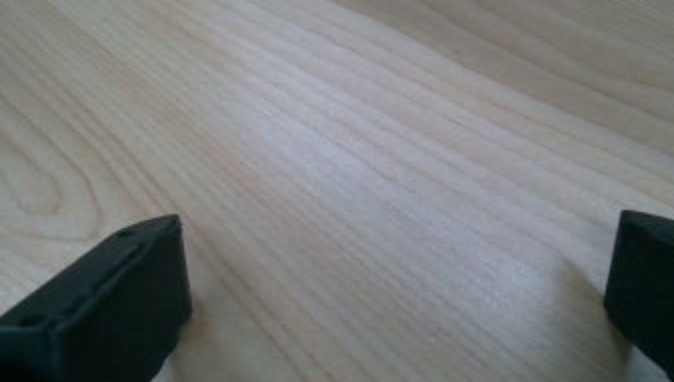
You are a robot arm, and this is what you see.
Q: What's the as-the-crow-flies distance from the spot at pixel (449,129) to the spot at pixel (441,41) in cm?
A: 3.3 cm.
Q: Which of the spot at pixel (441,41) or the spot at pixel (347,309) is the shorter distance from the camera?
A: The spot at pixel (347,309).
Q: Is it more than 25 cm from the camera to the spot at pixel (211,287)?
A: No.
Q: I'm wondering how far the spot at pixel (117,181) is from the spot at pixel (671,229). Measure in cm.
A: 12.2 cm.
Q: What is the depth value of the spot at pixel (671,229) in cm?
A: 7.0 cm.
